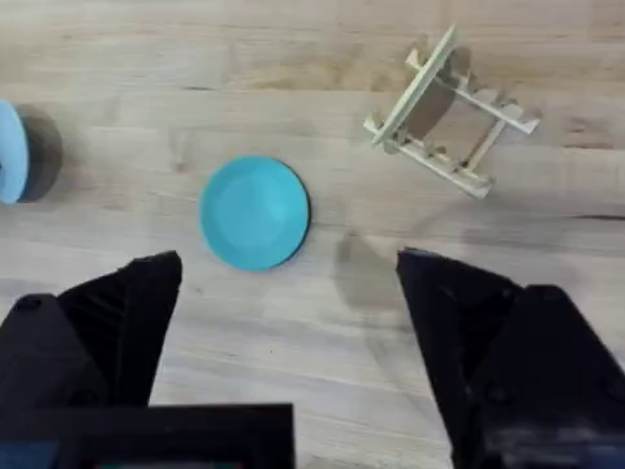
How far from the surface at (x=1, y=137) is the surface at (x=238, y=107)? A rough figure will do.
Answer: 28 cm.
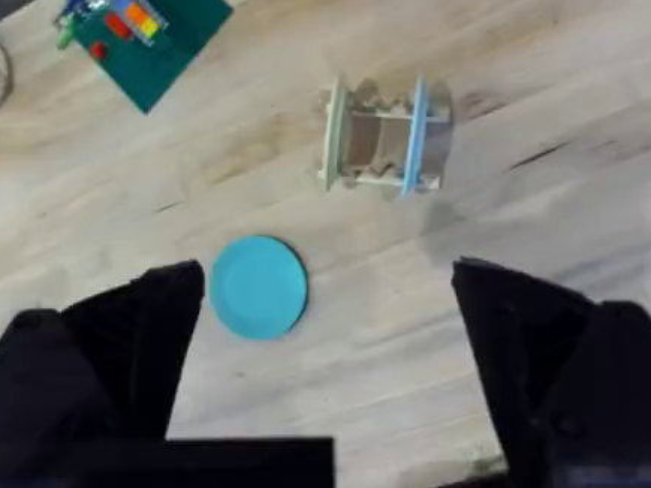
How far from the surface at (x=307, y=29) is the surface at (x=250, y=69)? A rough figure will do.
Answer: 8 cm.
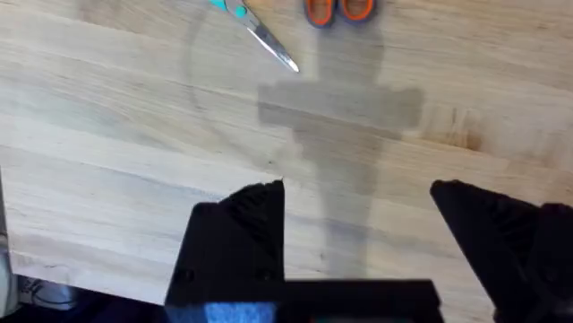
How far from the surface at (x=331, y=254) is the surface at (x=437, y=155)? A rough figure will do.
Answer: 20 cm.
